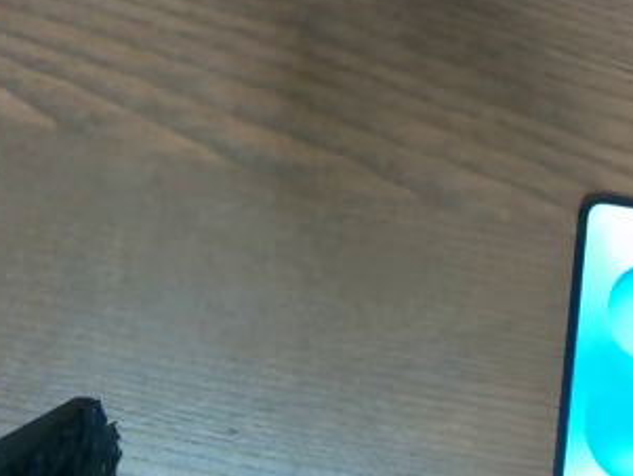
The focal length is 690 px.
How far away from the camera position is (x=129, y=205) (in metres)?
0.305

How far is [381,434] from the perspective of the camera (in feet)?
1.000

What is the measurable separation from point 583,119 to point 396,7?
107mm

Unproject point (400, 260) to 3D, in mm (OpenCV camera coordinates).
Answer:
(39, 10, 312)

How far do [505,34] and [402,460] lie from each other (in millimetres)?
206

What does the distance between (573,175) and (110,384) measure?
0.748ft

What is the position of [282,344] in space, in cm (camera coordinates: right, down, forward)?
(-1.3, 4.6, 30.5)

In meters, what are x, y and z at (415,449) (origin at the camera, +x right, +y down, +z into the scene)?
(0.045, 0.093, 0.305)

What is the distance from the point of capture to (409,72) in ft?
1.045

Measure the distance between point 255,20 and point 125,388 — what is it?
0.558 feet

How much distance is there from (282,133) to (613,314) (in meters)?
0.175

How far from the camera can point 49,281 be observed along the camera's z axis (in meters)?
0.301

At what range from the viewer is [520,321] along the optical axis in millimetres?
313

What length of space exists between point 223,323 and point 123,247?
0.053 m

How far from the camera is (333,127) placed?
0.314 m

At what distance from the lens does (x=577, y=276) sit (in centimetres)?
31.2

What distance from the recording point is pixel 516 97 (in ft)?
1.054

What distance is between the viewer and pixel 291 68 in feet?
1.033
